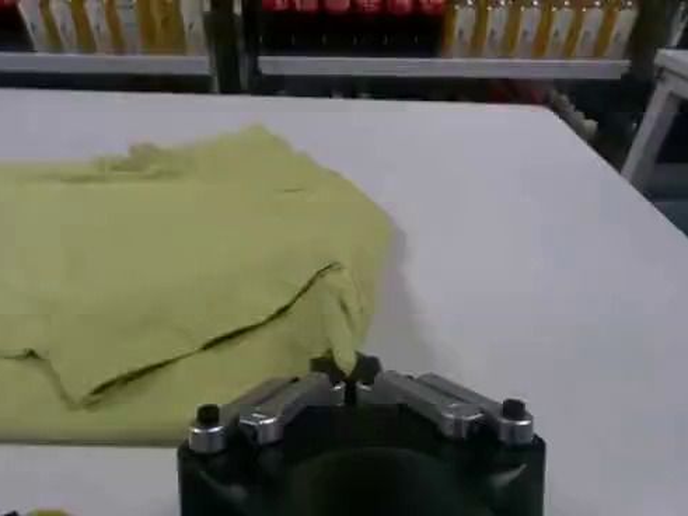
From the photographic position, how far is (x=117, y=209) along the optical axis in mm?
373

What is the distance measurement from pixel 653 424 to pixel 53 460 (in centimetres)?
29.6

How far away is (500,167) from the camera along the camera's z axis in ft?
1.62

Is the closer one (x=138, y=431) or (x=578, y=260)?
(x=138, y=431)

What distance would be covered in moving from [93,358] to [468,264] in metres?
0.26

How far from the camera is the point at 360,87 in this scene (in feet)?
4.31

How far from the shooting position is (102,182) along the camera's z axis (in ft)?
1.33

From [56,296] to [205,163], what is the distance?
204 mm

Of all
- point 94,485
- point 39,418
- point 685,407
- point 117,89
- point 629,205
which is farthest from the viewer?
point 117,89

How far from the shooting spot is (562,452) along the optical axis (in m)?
0.23

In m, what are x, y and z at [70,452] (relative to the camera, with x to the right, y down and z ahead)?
(-0.128, 0.091, 0.211)

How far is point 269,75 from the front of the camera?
1.14 meters

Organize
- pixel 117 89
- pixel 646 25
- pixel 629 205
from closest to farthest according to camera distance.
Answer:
pixel 629 205, pixel 646 25, pixel 117 89

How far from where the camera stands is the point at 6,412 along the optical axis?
0.22 m

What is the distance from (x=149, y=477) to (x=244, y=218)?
0.684 feet

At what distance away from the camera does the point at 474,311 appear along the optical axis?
0.31 m

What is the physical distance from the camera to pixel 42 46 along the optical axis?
3.541ft

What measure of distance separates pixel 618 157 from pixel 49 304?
4.346 ft

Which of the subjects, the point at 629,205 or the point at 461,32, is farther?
the point at 461,32

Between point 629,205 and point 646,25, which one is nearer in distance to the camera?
point 629,205

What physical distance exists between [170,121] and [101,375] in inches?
16.27

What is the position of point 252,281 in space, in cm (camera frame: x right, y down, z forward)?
(-5.9, 1.5, 30.0)

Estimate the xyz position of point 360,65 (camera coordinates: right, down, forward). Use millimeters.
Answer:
(39, -453, 1102)
